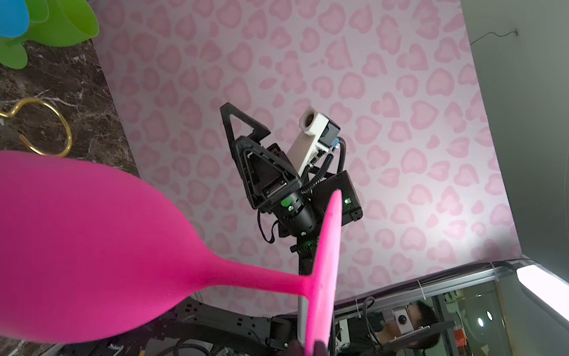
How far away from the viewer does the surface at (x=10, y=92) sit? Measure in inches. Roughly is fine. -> 23 inches
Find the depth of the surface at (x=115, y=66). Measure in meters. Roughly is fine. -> 0.90 meters
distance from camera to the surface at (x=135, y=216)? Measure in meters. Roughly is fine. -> 0.13 meters
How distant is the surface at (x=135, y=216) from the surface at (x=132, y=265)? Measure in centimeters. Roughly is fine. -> 2 centimeters
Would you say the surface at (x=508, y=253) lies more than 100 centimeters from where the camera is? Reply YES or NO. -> NO
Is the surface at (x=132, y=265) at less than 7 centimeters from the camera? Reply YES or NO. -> NO
